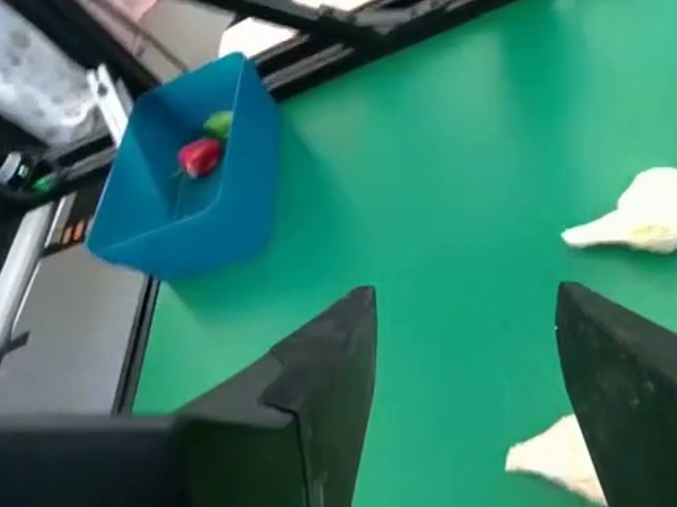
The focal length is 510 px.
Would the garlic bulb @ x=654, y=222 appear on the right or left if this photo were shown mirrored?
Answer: left
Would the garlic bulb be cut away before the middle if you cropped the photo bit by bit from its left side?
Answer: no
